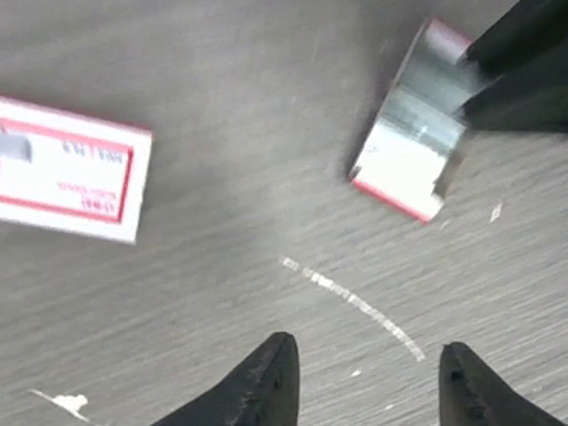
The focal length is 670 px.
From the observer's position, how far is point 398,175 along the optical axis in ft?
0.896

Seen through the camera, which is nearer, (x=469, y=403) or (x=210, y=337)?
(x=469, y=403)

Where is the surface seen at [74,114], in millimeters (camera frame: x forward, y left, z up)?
(251, 72, 34)

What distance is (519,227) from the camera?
0.291 m

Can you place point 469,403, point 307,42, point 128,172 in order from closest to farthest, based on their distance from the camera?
point 469,403, point 128,172, point 307,42

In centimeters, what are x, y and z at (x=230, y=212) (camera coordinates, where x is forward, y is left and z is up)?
(26.5, 2.0, 0.0)

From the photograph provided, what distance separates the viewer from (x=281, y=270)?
27.1 centimetres

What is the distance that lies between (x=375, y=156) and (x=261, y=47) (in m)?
0.061

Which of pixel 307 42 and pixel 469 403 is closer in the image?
pixel 469 403

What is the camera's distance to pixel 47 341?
0.841 ft

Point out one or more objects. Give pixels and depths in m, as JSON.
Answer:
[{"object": "flat white packet", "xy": [34, 181], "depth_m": 0.239}]

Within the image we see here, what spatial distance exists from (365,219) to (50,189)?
0.388 feet

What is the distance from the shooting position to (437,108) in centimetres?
27.3

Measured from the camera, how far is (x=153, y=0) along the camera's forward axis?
0.253m

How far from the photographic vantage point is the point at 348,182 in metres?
0.274

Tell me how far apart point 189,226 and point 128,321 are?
4.3cm

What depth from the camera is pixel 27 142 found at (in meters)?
0.237

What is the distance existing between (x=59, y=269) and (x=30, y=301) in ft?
0.051
